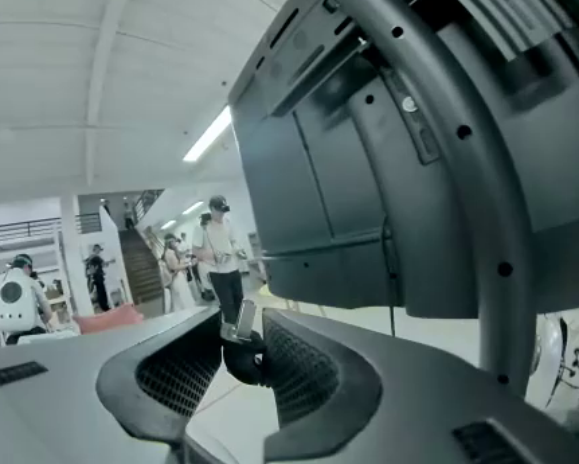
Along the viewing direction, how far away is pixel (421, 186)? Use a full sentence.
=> The z-distance from the camera to pixel (421, 186) is 22.2 centimeters.
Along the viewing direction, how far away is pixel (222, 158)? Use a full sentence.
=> The z-distance from the camera to pixel (222, 158) is 338.8 centimeters.
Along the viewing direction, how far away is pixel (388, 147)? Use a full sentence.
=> The z-distance from the camera to pixel (388, 147) is 24.1 centimeters.
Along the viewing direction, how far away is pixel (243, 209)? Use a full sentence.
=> The z-distance from the camera to pixel (243, 209) is 464.7 centimeters.
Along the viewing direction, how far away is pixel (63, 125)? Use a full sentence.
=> The z-distance from the camera to pixel (63, 125) is 114.4 centimeters.
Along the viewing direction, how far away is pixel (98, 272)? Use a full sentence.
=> The z-distance from the camera to pixel (98, 272) is 376.0 centimeters.
